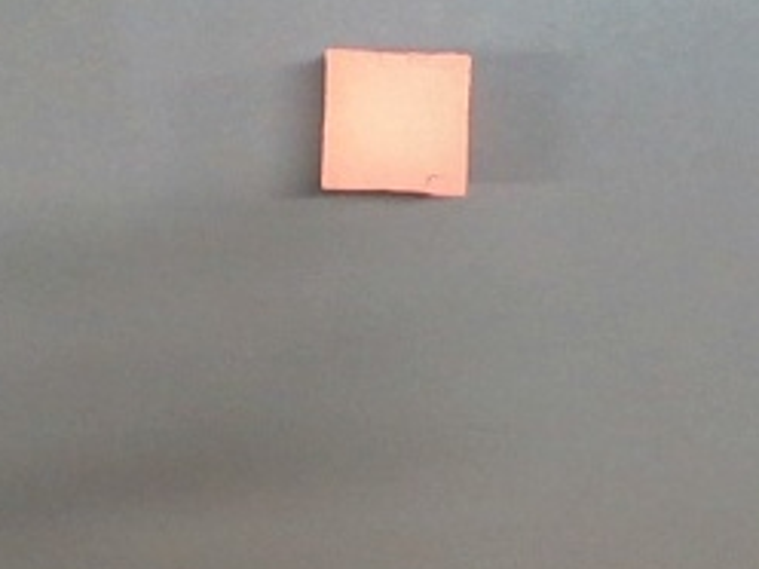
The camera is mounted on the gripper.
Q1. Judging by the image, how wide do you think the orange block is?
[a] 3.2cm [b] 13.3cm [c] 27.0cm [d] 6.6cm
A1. d

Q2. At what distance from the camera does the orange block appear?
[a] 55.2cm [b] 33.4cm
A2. a

